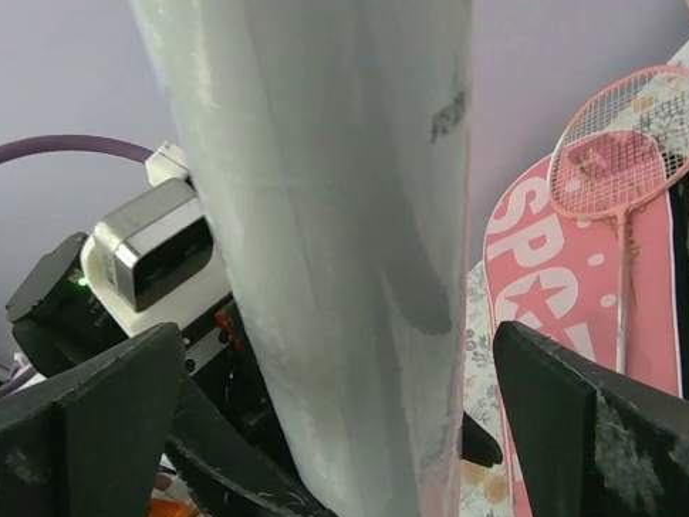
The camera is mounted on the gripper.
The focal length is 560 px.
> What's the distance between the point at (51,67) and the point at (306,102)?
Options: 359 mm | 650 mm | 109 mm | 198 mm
650 mm
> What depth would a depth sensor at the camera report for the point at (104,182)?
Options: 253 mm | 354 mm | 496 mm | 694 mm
694 mm
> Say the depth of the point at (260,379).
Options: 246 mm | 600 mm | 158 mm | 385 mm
246 mm
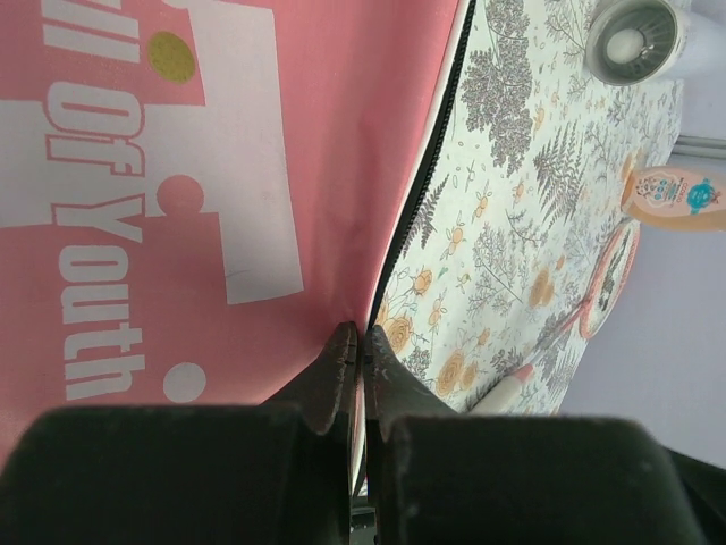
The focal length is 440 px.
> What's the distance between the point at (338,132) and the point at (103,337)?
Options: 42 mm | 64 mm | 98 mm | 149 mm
98 mm
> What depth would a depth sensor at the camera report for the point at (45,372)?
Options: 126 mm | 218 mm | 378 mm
126 mm
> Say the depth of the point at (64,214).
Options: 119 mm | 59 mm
119 mm
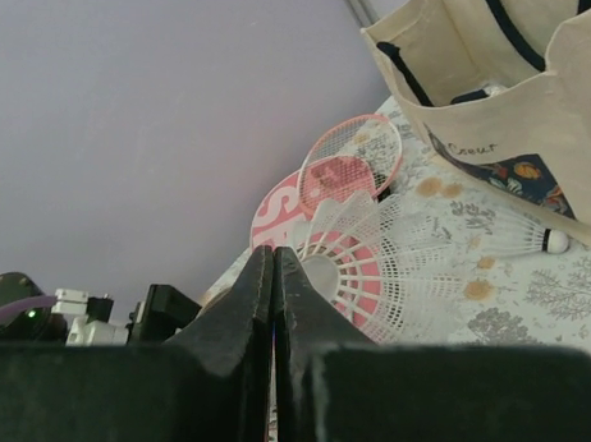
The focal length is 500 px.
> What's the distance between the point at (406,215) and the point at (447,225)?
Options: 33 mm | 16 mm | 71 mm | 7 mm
71 mm
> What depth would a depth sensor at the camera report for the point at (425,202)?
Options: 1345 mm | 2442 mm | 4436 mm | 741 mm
741 mm
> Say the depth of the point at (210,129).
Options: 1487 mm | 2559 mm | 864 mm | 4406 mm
864 mm
